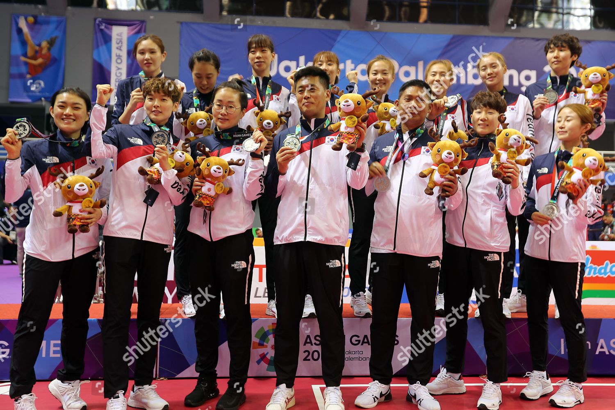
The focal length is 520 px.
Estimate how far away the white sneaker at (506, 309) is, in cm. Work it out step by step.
Opposite edges: (504, 298), (508, 318)
True size across the line of sight ≈ 18.2 cm
Size in the image = √((508 - 504)² + (318 - 298)²) = 20 px
Distance = focal length × true size / size in the image = 520 × 18.2 / 20 = 473.2 cm
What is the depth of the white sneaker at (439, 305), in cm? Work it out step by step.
Opposite edges: (439, 293), (440, 317)
True size across the line of sight ≈ 20.9 cm
Size in the image = √((440 - 439)² + (317 - 293)²) = 24 px
Distance = focal length × true size / size in the image = 520 × 20.9 / 24 = 452.8 cm
